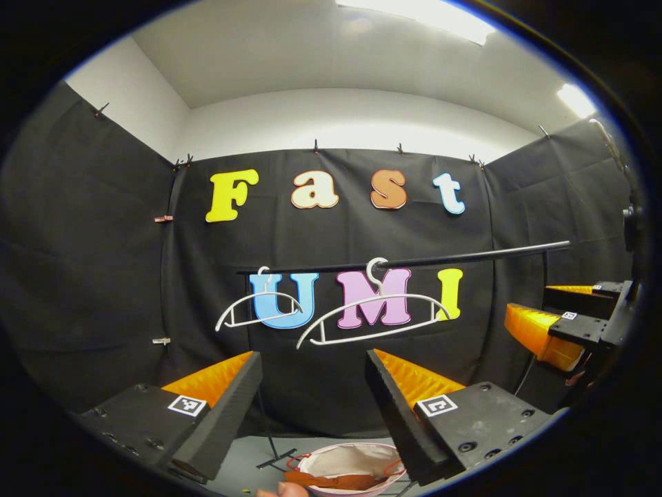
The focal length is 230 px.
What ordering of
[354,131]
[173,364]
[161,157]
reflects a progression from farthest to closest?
[354,131] > [161,157] > [173,364]

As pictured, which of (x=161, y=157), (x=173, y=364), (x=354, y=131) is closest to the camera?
(x=173, y=364)

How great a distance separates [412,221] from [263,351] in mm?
1035

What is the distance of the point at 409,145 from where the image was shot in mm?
1222

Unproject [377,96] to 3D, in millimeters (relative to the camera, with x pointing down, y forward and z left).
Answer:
(-1483, 1449, -437)

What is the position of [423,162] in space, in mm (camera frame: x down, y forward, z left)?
(-588, 1163, -572)

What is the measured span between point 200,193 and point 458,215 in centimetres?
146.3

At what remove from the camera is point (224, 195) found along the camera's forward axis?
3.397ft

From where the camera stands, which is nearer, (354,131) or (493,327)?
(493,327)

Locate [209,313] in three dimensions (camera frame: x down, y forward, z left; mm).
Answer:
(361, 909, 582)

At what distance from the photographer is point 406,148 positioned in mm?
1217

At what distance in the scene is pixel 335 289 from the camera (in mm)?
985

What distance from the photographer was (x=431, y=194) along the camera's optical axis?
1.12 metres

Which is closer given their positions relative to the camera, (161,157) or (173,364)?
(173,364)

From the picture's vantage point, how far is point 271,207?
1.05m

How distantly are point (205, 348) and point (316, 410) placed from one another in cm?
67.9

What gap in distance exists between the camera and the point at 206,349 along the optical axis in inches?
33.91

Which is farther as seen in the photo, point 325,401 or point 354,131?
point 354,131

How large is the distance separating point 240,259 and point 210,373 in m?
0.95

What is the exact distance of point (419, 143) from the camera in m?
1.31

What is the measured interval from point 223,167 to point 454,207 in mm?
1349

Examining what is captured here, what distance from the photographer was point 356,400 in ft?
2.85

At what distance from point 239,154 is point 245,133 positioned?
1.647 feet
